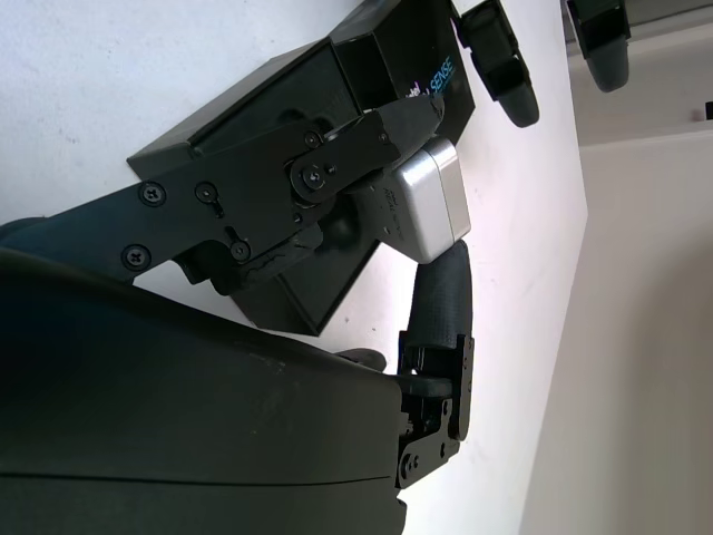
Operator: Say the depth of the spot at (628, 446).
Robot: Somewhere near 0.576 metres.
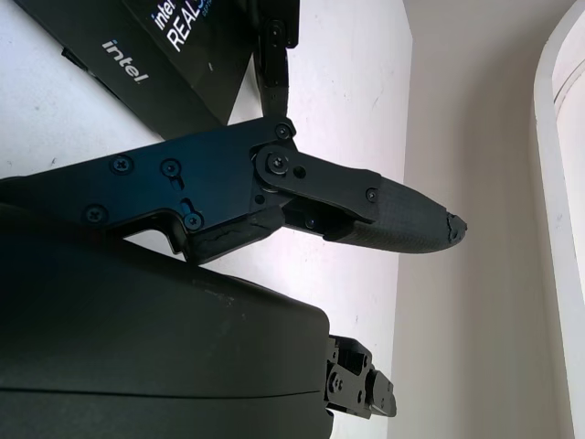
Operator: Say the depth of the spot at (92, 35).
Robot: Somewhere near 0.149 metres.
